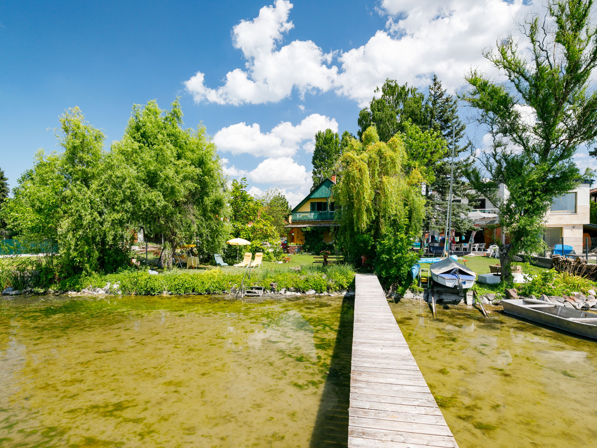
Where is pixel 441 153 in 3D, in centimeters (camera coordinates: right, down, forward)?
(1200, -590, 2521)

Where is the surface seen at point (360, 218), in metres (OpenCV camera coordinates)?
(3.03, -0.25, 14.73)

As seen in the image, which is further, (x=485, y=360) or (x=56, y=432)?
(x=485, y=360)

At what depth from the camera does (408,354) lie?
568 cm

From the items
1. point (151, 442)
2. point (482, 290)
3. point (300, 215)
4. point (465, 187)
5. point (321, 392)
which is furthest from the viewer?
point (300, 215)

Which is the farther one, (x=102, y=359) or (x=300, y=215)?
(x=300, y=215)

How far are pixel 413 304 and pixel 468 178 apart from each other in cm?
666

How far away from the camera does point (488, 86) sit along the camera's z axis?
43.4ft

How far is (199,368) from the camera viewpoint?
723cm

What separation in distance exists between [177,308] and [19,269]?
9872 mm

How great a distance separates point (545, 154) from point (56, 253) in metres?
23.4

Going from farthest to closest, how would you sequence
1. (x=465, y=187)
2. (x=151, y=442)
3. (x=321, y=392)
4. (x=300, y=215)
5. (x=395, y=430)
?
(x=300, y=215), (x=465, y=187), (x=321, y=392), (x=151, y=442), (x=395, y=430)

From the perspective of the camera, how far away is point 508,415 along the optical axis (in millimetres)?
5311

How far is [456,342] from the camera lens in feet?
28.5

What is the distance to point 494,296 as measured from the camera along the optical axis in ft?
41.6

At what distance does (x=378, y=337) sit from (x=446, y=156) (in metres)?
25.2

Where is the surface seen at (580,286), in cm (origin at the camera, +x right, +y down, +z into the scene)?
(1179, 260, 1255)

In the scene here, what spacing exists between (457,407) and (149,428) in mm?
5386

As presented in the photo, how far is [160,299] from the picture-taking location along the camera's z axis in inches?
562

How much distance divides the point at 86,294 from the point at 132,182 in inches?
232

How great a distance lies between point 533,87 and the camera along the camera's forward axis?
12632 millimetres

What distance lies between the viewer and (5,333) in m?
9.72

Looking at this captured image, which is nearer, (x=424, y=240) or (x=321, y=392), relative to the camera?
(x=321, y=392)
